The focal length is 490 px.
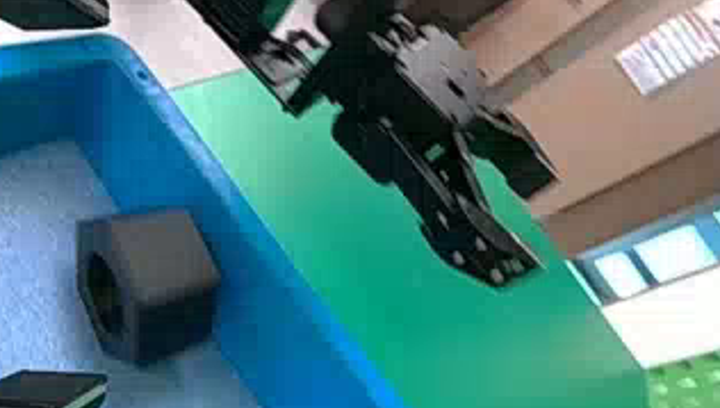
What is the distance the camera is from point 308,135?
625 millimetres

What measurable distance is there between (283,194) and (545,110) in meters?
1.967

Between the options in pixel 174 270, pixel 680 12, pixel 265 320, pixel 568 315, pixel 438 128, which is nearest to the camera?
pixel 438 128

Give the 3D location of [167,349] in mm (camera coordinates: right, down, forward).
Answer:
(-118, 90, 297)

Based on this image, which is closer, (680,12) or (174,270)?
(174,270)

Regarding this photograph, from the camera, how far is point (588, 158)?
86.05 inches

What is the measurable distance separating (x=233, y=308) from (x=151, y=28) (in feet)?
4.981

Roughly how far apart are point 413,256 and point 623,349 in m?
0.632

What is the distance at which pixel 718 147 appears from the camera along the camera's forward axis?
6.630 ft

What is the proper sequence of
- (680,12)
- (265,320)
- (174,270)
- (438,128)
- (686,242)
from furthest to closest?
1. (686,242)
2. (680,12)
3. (265,320)
4. (174,270)
5. (438,128)

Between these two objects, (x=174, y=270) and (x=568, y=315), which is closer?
(x=174, y=270)

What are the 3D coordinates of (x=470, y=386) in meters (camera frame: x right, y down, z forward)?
(0.131, 0.217, 0.591)

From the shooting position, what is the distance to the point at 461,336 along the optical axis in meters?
0.634

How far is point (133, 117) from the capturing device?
1.053 feet

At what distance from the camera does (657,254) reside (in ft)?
9.847

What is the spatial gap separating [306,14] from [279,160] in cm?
238.6

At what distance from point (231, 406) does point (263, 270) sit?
0.356ft

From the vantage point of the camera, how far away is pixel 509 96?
235.5 cm

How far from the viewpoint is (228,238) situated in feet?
1.040

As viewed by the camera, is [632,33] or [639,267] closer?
[632,33]

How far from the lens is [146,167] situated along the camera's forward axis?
330mm

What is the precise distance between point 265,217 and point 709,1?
84.88 inches

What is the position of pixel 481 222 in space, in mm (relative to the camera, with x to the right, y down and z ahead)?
(61, 9, 249)
